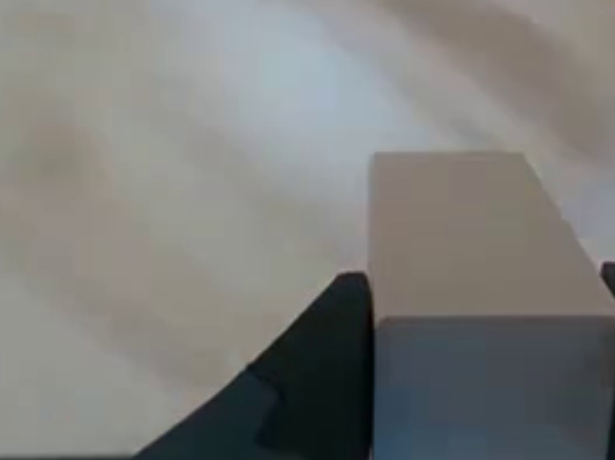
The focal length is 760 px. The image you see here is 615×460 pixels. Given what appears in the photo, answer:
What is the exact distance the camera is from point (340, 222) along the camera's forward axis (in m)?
0.282

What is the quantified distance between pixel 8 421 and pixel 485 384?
0.241m

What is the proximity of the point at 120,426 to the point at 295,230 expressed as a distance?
0.093m

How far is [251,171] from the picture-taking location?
0.285 metres

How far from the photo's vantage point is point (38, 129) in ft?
0.955

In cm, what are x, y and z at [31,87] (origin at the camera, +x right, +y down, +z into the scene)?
(-10.2, -5.4, 29.2)

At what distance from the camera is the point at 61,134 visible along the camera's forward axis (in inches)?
11.44

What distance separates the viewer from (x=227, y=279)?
28.4 centimetres

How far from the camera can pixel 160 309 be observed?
28.5 cm

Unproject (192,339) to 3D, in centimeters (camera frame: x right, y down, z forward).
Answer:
(-4.0, 3.9, 28.3)

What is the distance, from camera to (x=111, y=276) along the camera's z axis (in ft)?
0.940

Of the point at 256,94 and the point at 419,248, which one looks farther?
the point at 256,94

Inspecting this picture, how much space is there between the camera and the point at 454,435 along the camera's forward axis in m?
0.090

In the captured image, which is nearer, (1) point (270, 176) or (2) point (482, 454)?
(2) point (482, 454)

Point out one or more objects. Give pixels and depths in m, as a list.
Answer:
- pale wood block (480, 272): 0.095 m

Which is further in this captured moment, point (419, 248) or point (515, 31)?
point (515, 31)

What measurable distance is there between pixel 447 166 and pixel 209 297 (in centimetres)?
16.3

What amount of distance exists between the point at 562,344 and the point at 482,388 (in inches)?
0.41
